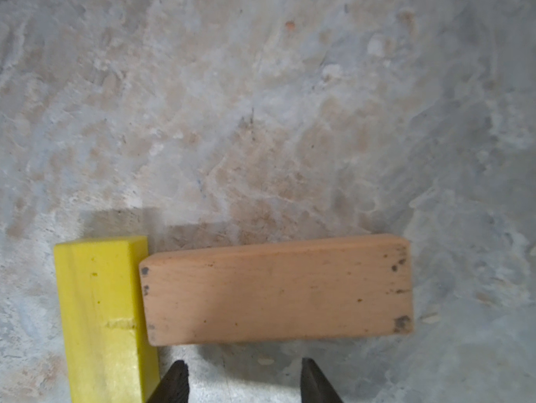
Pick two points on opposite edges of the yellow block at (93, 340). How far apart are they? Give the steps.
True size ≈ 3.1 cm
Opposite edges: (65, 343), (146, 336)
Size in the image = √((146 - 65)² + (343 - 336)²) = 81 px
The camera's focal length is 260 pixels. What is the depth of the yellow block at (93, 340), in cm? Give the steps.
Depth = focal length × true size / size in the image = 260 × 3.1 / 81 = 10.0 cm
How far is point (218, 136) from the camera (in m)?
0.10
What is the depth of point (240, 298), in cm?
9.0
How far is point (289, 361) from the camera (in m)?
0.10
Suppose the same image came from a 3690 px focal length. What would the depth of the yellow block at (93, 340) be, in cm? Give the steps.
Depth = focal length × true size / size in the image = 3690 × 3.1 / 81 = 141.2 cm
